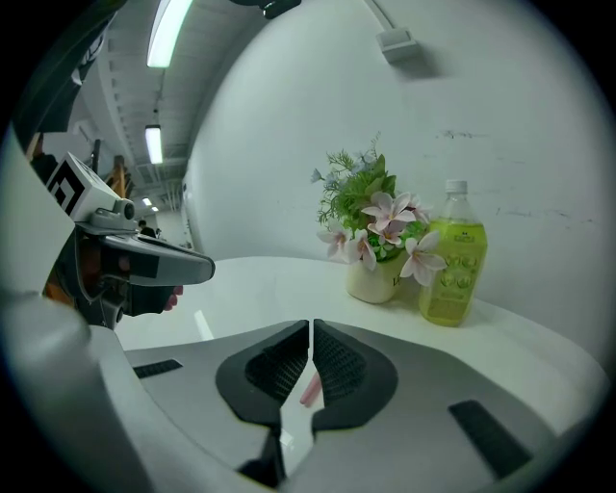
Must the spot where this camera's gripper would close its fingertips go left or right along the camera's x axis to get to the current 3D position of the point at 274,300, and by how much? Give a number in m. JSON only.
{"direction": "left", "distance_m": 0.075}

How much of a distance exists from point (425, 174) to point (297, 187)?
1.255ft

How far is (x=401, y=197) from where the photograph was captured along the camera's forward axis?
7.08 inches

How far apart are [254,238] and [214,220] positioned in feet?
2.913

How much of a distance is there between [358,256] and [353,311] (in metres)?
0.105

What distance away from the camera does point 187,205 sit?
2.582m

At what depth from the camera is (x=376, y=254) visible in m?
0.210

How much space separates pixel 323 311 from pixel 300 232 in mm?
338

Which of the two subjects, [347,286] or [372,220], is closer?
[372,220]

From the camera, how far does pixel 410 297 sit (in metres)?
0.247

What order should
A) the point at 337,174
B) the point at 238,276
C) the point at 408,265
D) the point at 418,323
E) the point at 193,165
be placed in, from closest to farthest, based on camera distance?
the point at 408,265 < the point at 418,323 < the point at 337,174 < the point at 238,276 < the point at 193,165

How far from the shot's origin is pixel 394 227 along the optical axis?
0.182m

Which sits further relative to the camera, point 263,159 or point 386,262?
point 263,159

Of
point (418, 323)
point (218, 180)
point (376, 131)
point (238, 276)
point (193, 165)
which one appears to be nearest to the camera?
point (418, 323)

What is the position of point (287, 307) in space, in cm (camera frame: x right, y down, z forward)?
(-5.0, 11.5, 27.3)

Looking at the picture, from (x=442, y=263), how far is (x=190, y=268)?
27.5cm

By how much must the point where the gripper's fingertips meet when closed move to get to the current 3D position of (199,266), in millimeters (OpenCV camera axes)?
(-104, -36, 15)

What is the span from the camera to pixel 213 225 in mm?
1394

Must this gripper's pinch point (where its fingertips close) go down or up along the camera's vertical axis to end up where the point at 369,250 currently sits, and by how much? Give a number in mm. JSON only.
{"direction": "up", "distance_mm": 51}

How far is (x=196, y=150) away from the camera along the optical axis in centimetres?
143.2

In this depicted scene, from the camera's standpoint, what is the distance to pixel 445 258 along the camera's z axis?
0.461ft

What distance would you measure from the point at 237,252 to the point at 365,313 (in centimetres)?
105.9

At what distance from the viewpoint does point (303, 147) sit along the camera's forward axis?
42.0cm

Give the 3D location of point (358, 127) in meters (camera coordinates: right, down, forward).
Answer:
(0.115, -0.308, 0.296)

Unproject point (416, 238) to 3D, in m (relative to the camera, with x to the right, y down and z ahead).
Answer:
(0.133, -0.014, 0.164)

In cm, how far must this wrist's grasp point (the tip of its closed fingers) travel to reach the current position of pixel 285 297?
21.6

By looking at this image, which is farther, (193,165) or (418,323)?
(193,165)
